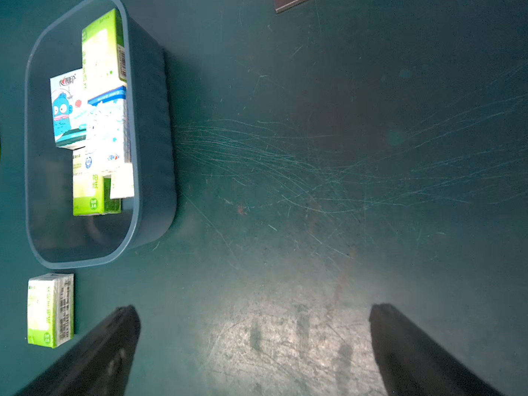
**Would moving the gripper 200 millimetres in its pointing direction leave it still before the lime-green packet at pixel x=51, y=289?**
no

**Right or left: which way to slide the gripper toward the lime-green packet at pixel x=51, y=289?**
left

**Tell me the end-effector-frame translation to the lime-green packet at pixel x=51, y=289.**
left 242 millimetres / down 157 millimetres / forward 154 millimetres

